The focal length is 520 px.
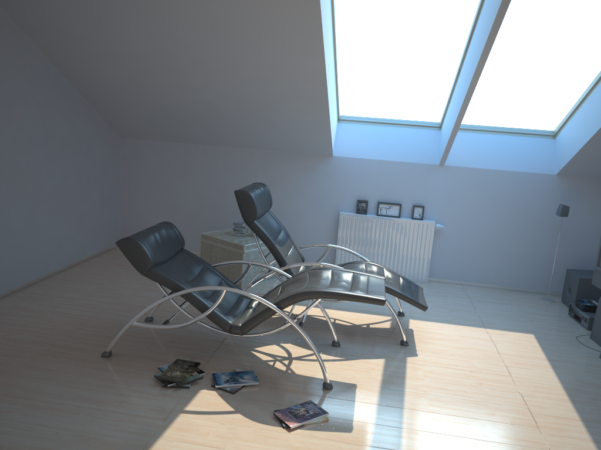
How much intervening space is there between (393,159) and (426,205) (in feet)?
2.38

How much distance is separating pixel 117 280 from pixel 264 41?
3.09 meters

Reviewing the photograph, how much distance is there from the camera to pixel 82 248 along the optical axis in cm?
638

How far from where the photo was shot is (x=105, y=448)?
292 cm

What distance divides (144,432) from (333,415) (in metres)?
1.20

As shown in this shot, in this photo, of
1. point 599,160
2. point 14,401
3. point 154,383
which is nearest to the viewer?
point 14,401

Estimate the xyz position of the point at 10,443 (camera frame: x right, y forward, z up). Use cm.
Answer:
(-162, 290, -122)

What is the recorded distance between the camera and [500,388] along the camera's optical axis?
3986mm

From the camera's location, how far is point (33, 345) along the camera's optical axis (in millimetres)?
4103

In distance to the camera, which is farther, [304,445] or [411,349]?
[411,349]

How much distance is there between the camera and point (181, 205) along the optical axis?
707 centimetres

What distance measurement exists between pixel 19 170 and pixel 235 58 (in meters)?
2.38

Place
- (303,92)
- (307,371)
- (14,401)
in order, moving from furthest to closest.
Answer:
(303,92)
(307,371)
(14,401)

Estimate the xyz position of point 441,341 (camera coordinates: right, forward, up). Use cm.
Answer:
(129, 479, -108)

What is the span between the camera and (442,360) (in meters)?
4.39

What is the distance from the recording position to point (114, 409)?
331 centimetres

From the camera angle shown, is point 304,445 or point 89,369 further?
point 89,369

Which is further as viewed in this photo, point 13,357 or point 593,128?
point 593,128

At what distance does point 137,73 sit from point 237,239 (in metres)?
2.09

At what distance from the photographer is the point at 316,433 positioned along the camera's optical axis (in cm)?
321

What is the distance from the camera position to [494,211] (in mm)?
6480

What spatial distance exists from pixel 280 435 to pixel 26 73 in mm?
4207

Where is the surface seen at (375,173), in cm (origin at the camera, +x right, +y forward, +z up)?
(96, 661, 65)
